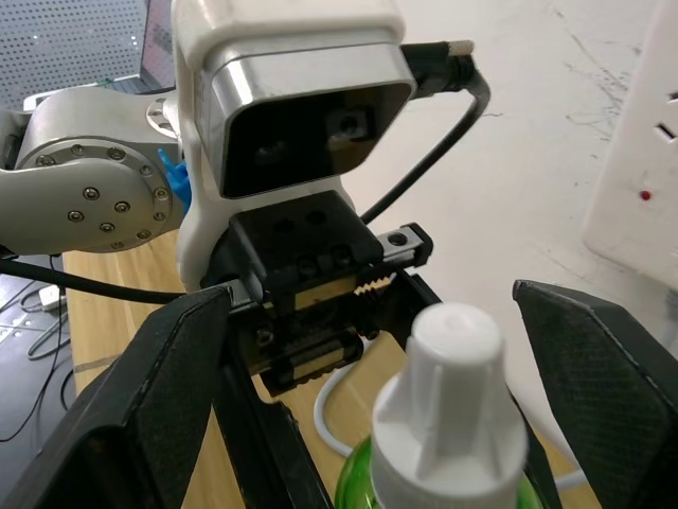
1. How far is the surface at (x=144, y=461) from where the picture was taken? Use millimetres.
The depth is 61 mm.
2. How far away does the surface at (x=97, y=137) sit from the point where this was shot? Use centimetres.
Estimated at 16.5 cm.
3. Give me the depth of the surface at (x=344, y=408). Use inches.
13.1 in, roughly.
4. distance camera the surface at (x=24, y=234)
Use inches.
6.5 in, roughly.
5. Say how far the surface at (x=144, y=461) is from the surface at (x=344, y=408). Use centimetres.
That's roughly 28.9 cm.
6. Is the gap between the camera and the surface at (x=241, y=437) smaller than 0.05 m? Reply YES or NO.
NO
